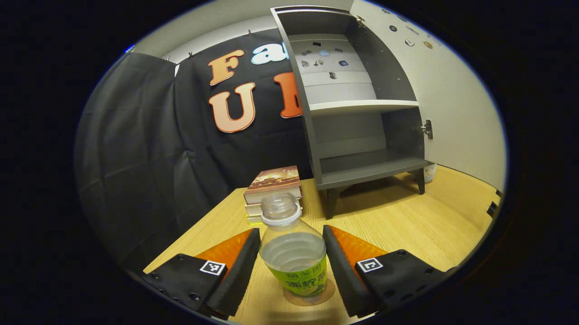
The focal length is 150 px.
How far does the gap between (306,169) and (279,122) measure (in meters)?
0.333

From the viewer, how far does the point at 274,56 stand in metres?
0.645

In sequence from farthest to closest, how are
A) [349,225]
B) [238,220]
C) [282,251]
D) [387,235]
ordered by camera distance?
1. [238,220]
2. [349,225]
3. [387,235]
4. [282,251]

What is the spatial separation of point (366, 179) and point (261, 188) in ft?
0.992

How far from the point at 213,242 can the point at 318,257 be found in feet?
1.285

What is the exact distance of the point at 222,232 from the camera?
392 millimetres

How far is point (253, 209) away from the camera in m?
0.433

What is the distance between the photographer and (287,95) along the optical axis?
26.31 inches

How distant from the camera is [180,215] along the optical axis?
635 millimetres

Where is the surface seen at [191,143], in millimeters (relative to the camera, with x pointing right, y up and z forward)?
(-625, 149, 771)

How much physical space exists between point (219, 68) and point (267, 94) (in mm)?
460

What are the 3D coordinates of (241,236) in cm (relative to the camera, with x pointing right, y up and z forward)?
(-4.5, -7.8, 11.5)

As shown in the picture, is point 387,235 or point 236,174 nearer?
point 387,235

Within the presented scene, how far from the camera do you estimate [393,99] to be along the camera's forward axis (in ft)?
1.291

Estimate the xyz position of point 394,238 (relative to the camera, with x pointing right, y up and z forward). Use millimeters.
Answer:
(244, -196, 223)

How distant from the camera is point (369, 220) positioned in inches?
12.62

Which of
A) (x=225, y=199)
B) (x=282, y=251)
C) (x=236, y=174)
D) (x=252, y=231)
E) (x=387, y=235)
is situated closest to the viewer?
(x=282, y=251)

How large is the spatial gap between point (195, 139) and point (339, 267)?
38.94 inches

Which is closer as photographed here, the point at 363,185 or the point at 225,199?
the point at 363,185

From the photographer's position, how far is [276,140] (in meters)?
0.753

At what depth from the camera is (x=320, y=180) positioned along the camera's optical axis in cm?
34.0

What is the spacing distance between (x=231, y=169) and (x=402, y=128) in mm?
912

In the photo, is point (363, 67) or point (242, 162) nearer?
point (363, 67)
